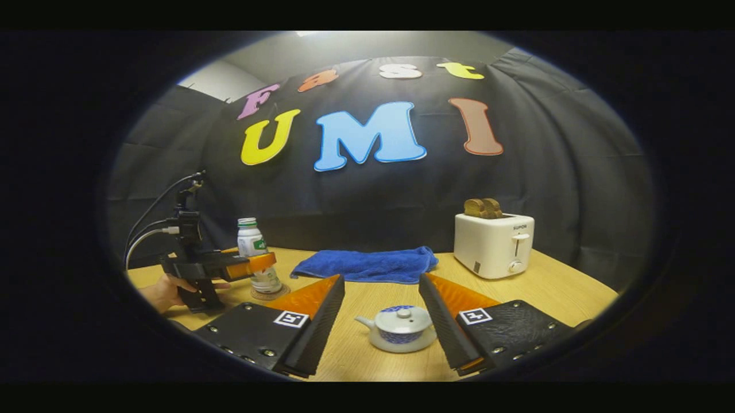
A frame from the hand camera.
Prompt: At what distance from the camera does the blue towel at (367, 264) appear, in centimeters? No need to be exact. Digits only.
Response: 42

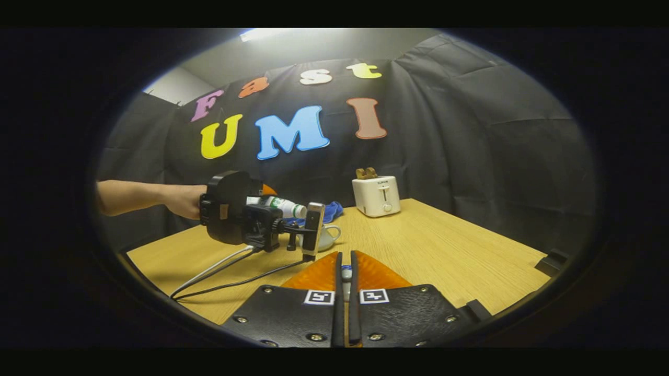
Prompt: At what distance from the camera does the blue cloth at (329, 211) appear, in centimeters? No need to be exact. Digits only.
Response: 63

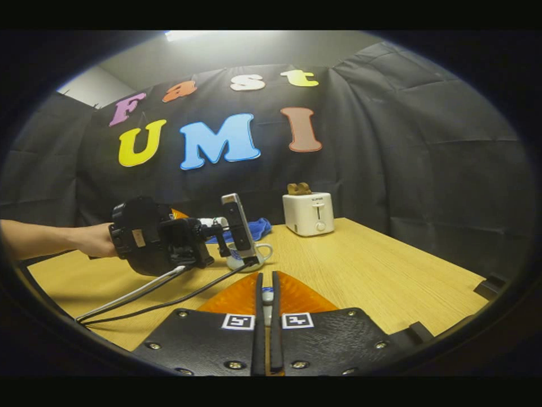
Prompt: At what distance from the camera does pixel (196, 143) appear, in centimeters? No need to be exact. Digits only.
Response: 74

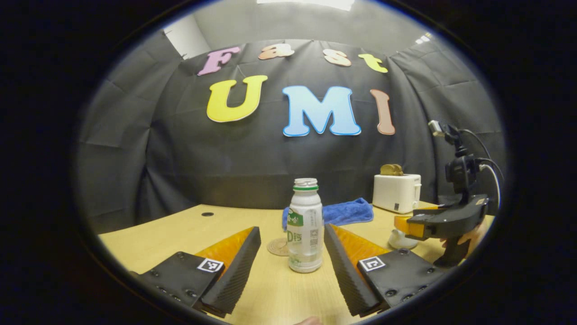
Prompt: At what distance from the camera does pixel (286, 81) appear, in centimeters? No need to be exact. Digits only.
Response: 61

